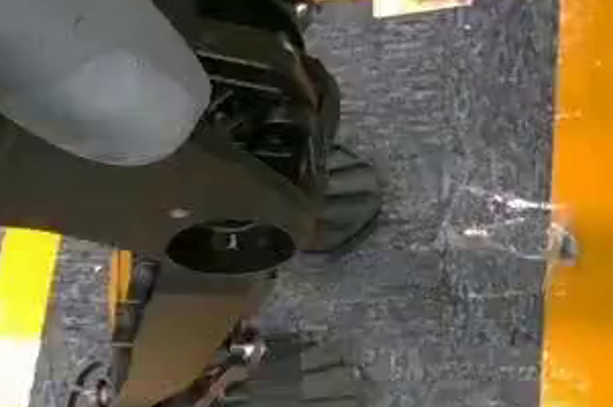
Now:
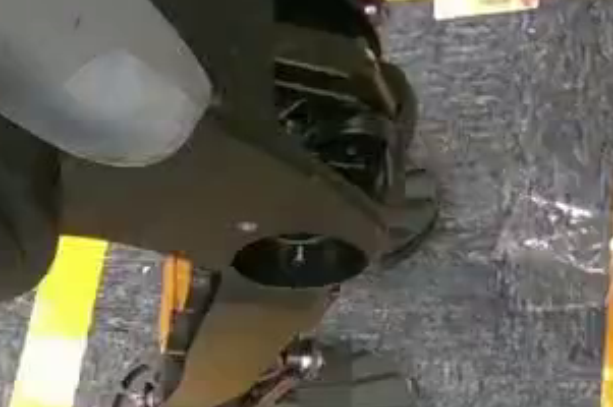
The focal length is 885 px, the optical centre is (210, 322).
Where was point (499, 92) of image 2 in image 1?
[438, 87]
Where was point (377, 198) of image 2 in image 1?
[302, 185]
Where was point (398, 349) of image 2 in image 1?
[346, 339]
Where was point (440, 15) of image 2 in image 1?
[379, 13]
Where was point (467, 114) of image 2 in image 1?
[407, 109]
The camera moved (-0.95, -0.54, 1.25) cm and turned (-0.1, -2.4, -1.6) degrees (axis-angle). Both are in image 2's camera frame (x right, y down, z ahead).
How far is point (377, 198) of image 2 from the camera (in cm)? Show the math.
In image 1: (302, 185)
Lens distortion: small
Corrected for the turn = (302, 185) rotated by (0.1, 2.4, 1.6) degrees = (344, 186)
Shift in x = 344 - 377 = -33 px
Pixels from centre = 344 - 210 = 134 px
Depth = (focal length · move right - pixels from centre · move ahead) / shift = (885 · (-0.95) - 134 · 1.25) / (-33) = (-840.75 - 167.5) / (-33) = -1008.25 / (-33) = 30.6 cm
